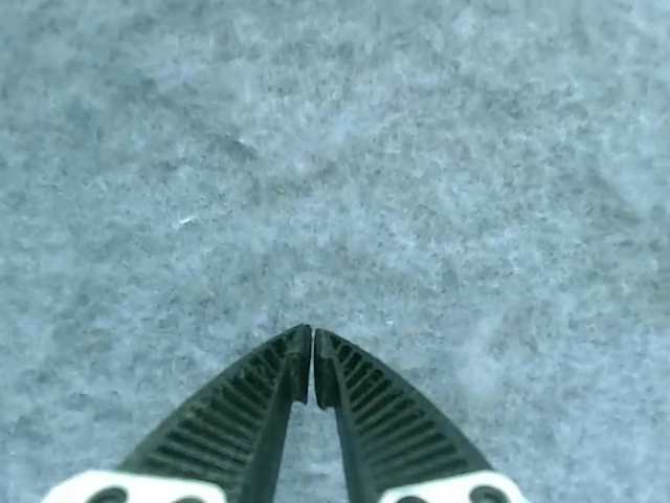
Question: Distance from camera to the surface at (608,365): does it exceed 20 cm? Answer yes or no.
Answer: no

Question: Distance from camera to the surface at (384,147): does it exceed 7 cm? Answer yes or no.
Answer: yes

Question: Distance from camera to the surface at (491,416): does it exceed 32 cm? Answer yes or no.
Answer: no

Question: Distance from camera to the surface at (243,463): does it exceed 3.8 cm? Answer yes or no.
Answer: yes

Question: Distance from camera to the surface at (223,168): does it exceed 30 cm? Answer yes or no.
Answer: no

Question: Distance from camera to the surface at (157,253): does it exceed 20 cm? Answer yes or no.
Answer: no

